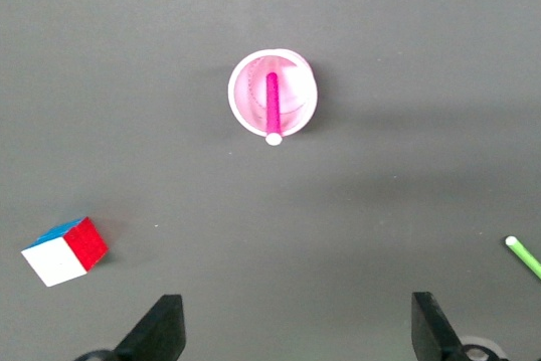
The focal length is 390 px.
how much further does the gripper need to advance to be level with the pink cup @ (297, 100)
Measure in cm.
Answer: about 34.2 centimetres
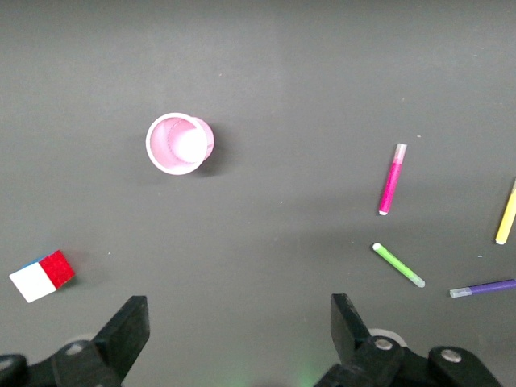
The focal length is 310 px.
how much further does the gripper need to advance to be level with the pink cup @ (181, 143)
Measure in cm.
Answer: about 39.8 centimetres
